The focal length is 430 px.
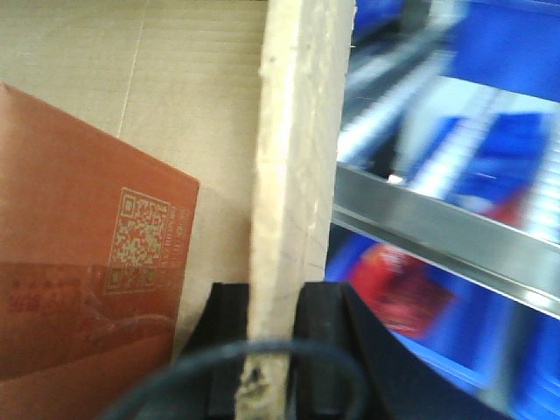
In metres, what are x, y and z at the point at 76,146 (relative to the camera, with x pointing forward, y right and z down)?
(0.129, -0.060, -0.015)

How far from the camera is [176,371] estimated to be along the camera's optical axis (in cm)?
7.7

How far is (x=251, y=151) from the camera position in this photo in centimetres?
27.3

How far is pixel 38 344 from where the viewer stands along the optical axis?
120 mm

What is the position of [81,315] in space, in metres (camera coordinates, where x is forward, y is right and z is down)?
(0.138, -0.063, 0.038)

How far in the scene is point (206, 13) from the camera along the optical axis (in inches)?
11.32

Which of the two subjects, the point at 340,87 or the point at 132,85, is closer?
the point at 340,87

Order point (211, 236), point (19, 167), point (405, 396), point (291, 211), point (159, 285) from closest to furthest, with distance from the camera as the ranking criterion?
point (405, 396), point (291, 211), point (19, 167), point (159, 285), point (211, 236)

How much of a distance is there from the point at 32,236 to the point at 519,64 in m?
0.991

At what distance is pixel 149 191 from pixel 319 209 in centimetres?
8.3

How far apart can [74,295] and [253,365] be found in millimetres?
79

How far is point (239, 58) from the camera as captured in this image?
0.920 ft

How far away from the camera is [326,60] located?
11.1 centimetres

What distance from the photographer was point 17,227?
109 mm

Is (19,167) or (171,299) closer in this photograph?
(19,167)

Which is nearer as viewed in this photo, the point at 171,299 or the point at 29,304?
the point at 29,304

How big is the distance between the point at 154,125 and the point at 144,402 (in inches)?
9.35

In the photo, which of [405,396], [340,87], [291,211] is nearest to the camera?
[405,396]

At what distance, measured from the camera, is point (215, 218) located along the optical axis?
0.264 metres

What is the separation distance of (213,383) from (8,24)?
0.346 m

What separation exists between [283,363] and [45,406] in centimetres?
8.7

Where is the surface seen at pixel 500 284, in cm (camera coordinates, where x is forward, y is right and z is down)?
(50.7, 25.4, 10.2)

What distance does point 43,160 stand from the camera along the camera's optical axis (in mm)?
116
